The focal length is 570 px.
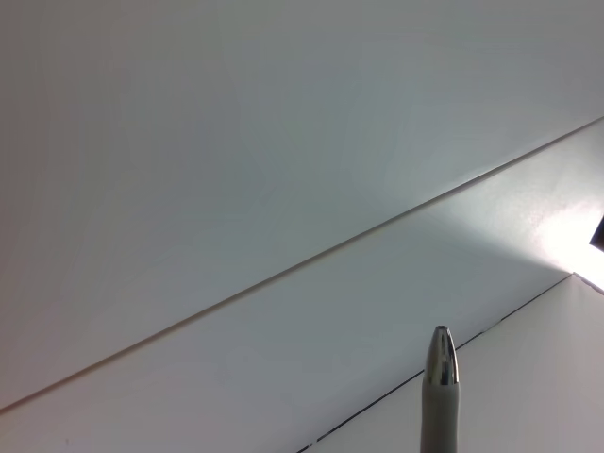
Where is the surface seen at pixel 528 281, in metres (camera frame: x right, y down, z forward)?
(0.384, 0.088, 0.955)

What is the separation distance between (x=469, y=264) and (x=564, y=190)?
18.1 cm

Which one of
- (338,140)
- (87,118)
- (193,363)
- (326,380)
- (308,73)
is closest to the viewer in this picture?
(87,118)

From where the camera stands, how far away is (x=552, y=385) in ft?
2.961

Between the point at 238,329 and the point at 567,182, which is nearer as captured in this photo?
the point at 238,329

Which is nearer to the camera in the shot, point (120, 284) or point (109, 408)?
point (120, 284)

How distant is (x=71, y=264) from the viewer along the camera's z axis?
39.1cm

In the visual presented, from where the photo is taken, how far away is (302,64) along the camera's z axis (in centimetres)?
40.7

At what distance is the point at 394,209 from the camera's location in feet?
1.906

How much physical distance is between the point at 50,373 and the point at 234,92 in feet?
0.824

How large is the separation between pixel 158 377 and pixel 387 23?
354 mm

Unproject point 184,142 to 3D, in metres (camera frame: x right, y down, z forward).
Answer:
(-0.075, -0.058, 0.388)

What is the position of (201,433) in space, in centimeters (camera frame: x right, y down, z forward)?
(-10.1, 22.1, 62.2)

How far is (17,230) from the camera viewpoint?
0.355 m

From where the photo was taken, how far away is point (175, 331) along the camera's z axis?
1.610 feet

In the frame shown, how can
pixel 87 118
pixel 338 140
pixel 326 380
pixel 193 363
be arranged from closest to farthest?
pixel 87 118, pixel 338 140, pixel 193 363, pixel 326 380

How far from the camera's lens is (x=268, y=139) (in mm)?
428

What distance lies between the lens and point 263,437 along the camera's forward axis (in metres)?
0.719

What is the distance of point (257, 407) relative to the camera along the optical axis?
2.162 ft

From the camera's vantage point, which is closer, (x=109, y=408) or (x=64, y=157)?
(x=64, y=157)

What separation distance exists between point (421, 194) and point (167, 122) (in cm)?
30.8

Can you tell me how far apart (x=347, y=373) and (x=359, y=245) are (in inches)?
9.51

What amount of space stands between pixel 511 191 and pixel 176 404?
1.521 ft
